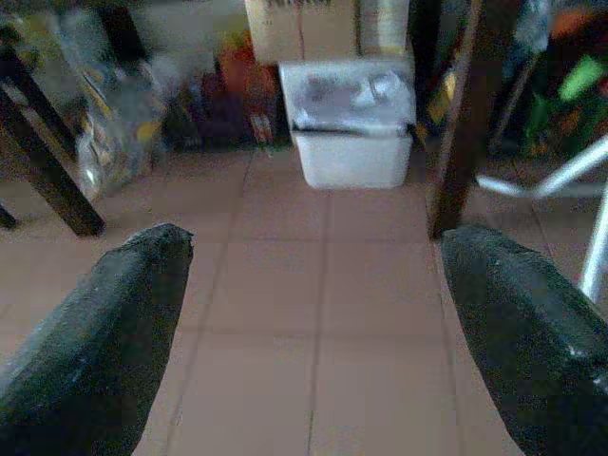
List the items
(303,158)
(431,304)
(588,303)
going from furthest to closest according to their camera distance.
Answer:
(303,158) → (431,304) → (588,303)

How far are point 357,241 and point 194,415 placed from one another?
0.56 metres

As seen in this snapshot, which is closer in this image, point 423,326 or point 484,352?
point 484,352

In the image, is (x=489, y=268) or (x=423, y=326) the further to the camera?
(x=423, y=326)

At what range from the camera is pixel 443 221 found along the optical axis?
0.94m

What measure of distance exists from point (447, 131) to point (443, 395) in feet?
1.74

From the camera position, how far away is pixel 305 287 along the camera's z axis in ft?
3.11

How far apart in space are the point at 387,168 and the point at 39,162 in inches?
35.27

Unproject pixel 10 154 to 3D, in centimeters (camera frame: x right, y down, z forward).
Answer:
(-71.9, -16.7, 93.5)

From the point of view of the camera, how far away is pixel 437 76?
108.1 cm

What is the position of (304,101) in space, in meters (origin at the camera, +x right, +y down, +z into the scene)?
(0.000, -0.325, 1.025)

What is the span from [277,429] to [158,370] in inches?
30.82

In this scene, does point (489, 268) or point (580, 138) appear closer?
point (489, 268)

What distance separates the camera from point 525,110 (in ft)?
3.36

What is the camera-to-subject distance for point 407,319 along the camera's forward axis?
34.09 inches

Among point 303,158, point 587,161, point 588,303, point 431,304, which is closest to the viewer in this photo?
point 588,303

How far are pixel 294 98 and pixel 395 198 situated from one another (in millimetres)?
421

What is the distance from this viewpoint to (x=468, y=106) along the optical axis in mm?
697

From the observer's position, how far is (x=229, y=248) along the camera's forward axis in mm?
1058

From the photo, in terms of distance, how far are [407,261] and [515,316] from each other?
91.7 centimetres

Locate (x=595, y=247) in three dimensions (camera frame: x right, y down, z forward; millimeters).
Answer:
(556, 47, 731)

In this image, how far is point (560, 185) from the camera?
2.684ft

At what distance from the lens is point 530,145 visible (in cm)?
104.8
